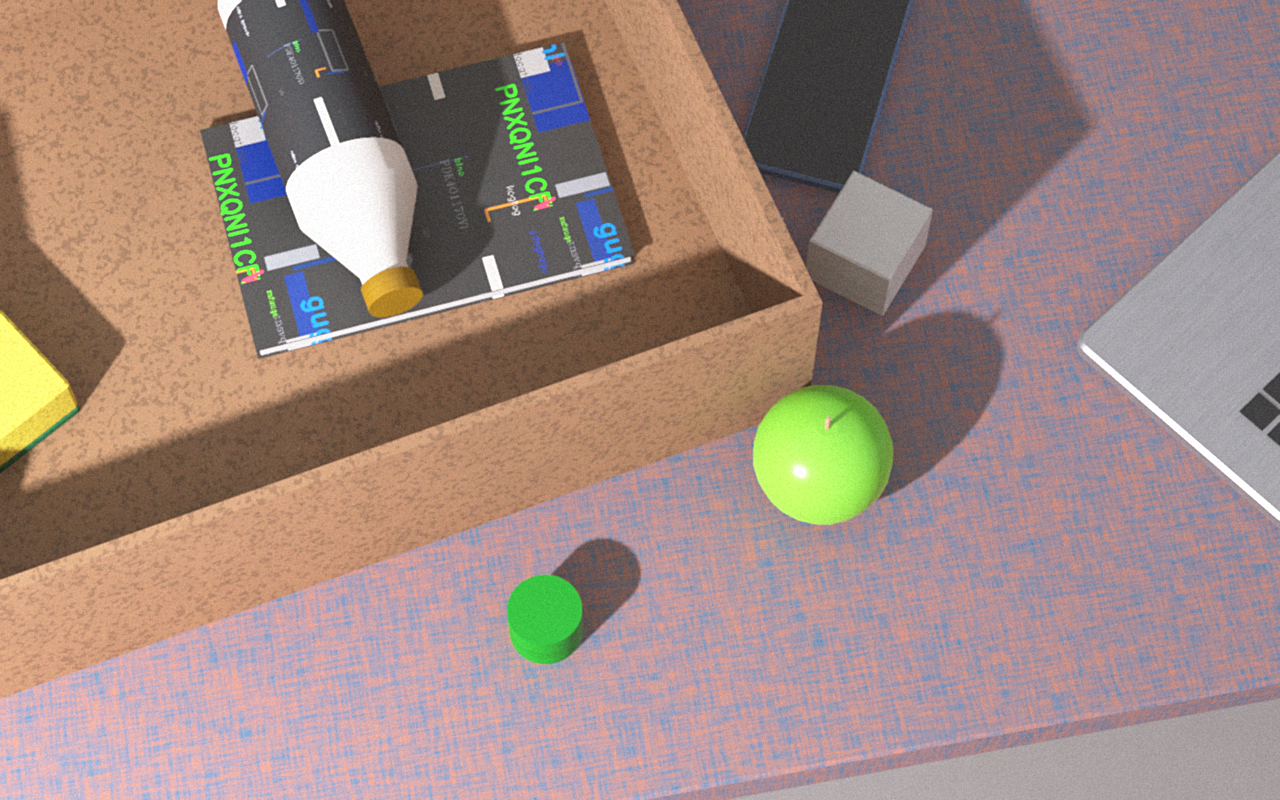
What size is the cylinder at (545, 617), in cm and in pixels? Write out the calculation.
Physical size ≈ 4.5 cm
Edge pixels: (545, 575), (545, 663)
Size in the image = 663 - 575 = 88 px
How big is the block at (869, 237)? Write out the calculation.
Physical size ≈ 6.2 cm
Edge pixels: (841, 294), (893, 191)
Size in the image = sqrt((893 - 841)^2 + (294 - 191)^2) = 115 px
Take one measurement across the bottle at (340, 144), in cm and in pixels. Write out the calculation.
Physical size ≈ 6.6 cm
Edge pixels: (278, 168), (393, 125)
Size in the image = sqrt((393 - 278)^2 + (168 - 125)^2) = 123 px
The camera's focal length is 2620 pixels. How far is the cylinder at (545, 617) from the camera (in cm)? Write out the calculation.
Distance = focal length * physical size / size in the image = 2620 * 4.5 / 88 = 134.0 cm
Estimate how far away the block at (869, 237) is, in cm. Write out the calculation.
Distance = focal length * physical size / size in the image = 2620 * 6.2 / 115 = 141.3 cm
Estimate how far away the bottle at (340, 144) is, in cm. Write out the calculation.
Distance = focal length * physical size / size in the image = 2620 * 6.6 / 123 = 140.6 cm
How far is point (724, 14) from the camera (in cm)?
151.5
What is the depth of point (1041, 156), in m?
1.474
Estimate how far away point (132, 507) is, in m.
1.376
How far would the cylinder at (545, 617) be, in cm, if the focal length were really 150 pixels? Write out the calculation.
Distance = focal length * physical size / size in the image = 150 * 4.5 / 88 = 7.7 cm
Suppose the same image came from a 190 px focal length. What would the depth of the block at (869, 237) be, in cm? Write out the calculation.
Distance = focal length * physical size / size in the image = 190 * 6.2 / 115 = 10.2 cm
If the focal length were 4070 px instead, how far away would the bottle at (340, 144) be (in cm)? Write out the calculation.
Distance = focal length * physical size / size in the image = 4070 * 6.6 / 123 = 218.4 cm
